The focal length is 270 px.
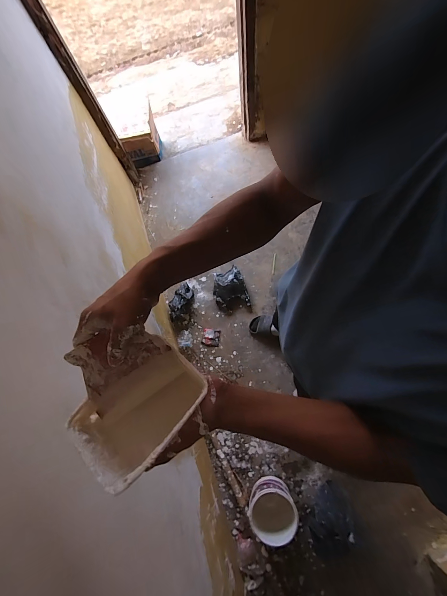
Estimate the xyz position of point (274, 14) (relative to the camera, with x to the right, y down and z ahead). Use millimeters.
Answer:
(236, -1302, 1237)

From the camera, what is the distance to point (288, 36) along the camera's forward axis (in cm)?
135.0

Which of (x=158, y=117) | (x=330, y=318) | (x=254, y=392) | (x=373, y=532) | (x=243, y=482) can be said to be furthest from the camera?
(x=158, y=117)

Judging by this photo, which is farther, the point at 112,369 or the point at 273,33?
the point at 273,33

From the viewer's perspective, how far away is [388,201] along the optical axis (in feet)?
0.71

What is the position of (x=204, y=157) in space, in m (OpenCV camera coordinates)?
(-0.124, -0.934, 1.783)

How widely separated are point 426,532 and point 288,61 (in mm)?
2288

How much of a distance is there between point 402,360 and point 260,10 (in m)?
1.65

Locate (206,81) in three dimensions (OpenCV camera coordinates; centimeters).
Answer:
(-12.6, -165.0, 205.3)

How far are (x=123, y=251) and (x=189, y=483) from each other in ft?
3.83

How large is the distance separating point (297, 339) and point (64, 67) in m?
1.41

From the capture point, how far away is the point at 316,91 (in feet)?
5.34

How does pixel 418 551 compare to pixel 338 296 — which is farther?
pixel 418 551

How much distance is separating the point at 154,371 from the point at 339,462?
0.27 meters

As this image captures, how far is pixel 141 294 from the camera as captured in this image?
0.34 metres

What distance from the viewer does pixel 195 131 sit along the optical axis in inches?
75.09

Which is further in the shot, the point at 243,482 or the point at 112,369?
the point at 243,482

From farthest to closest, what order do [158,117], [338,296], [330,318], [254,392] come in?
[158,117] → [254,392] → [330,318] → [338,296]

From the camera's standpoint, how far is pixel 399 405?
25.2cm

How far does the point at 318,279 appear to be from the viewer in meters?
0.34

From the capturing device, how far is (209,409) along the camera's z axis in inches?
14.51

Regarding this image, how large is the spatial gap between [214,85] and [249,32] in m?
0.84

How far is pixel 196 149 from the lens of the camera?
181.3 cm
